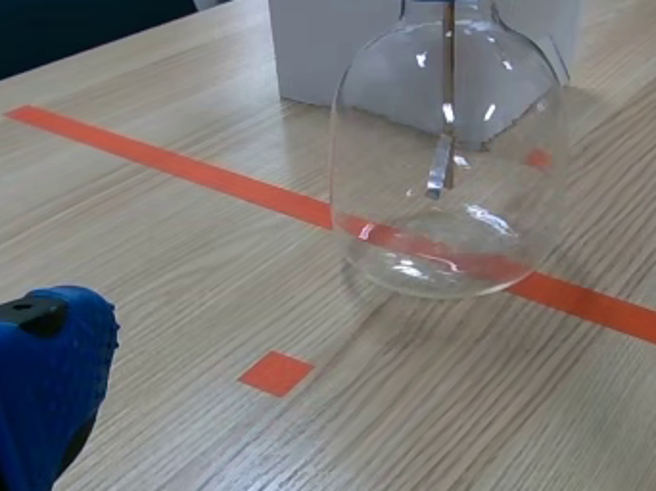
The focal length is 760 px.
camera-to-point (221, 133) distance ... 474 millimetres.
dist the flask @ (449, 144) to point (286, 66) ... 257 millimetres.
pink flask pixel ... Not found.
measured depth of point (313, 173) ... 418 millimetres.
